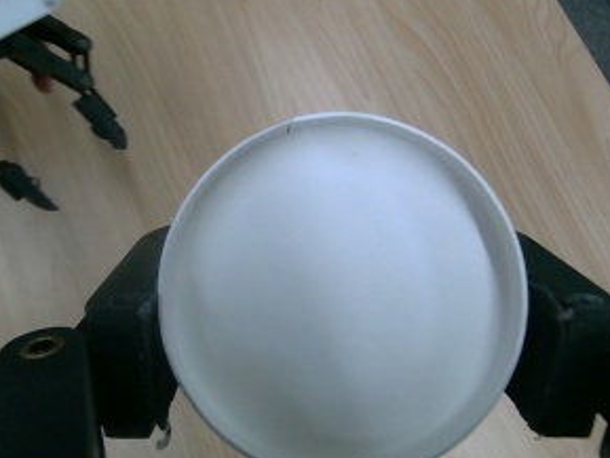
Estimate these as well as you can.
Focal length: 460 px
The camera sees the spot at 117,357 at a depth of 7 cm.
The estimated depth of the top cup @ 342,294 from the camera is 8 cm.
The camera depth at the spot at 98,210 is 36 cm.
